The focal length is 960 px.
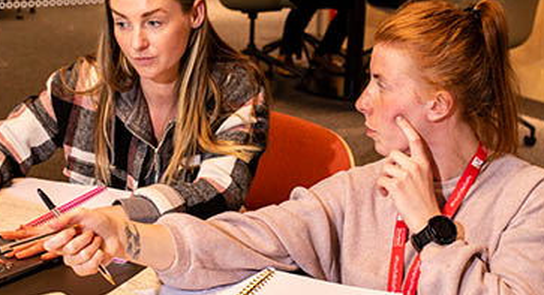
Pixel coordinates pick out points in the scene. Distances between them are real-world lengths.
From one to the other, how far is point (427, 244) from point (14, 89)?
2.98 metres

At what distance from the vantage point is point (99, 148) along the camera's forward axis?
2.08 metres

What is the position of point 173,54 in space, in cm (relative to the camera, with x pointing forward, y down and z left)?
(199, -19, 21)

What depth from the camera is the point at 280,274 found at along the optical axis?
1515mm

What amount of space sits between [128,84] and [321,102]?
12.5 ft

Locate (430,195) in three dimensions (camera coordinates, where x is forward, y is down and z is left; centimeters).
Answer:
(154, 8, -25)

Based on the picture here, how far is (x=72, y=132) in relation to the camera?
210 cm

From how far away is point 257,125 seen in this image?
6.66 feet

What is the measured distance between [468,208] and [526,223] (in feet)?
0.38

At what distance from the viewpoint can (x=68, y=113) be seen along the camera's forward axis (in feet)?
6.90

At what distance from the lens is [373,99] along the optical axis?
1.64 metres

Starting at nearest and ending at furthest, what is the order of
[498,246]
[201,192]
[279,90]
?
[498,246], [201,192], [279,90]

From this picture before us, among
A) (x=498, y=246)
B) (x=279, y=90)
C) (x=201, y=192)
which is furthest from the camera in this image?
(x=279, y=90)

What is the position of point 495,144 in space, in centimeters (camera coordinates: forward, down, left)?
(164, 0, -38)

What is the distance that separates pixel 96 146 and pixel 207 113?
0.26 meters

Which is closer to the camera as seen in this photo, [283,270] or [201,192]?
[283,270]

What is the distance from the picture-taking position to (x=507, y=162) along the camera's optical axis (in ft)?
5.30

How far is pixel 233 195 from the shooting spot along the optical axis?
6.28ft

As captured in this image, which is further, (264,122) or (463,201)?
(264,122)

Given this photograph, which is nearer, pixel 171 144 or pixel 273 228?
pixel 273 228

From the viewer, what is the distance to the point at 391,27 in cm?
166

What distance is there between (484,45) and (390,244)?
1.22 ft

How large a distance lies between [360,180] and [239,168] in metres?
0.34
